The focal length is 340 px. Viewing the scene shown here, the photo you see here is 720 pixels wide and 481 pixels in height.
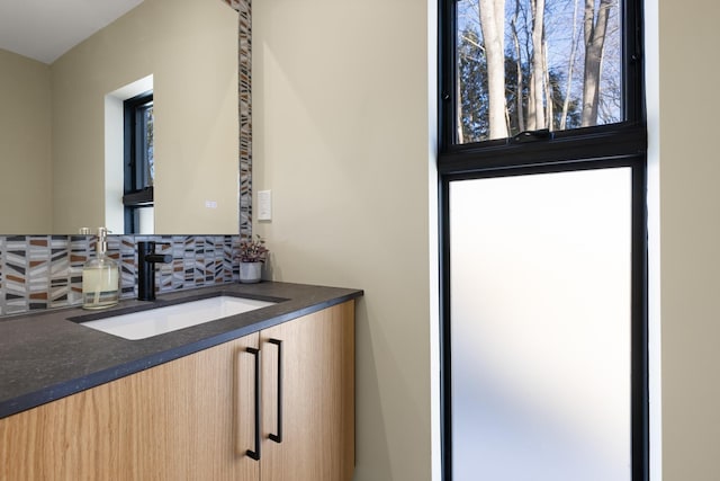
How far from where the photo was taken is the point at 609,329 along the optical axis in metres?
1.05

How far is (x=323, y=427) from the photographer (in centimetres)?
109

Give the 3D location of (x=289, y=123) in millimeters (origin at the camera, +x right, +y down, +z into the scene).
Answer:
(-303, -504, 1449)

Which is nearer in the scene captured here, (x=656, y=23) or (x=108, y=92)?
(x=656, y=23)

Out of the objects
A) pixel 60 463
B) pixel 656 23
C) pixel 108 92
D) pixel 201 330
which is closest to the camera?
pixel 60 463

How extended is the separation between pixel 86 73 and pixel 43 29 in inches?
4.9

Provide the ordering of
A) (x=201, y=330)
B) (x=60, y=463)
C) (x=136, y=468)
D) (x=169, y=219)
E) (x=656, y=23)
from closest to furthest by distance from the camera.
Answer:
(x=60, y=463)
(x=136, y=468)
(x=201, y=330)
(x=656, y=23)
(x=169, y=219)

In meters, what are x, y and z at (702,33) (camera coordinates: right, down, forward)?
(0.85, -0.51, 0.83)

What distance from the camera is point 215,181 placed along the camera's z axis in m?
1.46

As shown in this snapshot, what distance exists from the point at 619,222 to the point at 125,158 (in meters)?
1.60

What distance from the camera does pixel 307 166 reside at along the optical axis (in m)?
1.40

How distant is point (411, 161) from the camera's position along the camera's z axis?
1189 millimetres

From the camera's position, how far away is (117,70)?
110cm

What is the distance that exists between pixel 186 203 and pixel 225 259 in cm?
28

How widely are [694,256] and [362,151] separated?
1005mm

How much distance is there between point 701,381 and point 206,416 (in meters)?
1.17

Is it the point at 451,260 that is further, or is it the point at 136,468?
the point at 451,260

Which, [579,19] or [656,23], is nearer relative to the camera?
[656,23]

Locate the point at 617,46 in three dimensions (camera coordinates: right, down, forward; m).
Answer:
(0.79, -0.60, 1.04)

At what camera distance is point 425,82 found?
1158 millimetres

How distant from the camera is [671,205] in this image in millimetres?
862

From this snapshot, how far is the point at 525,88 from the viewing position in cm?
116

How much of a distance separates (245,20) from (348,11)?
1.82 feet
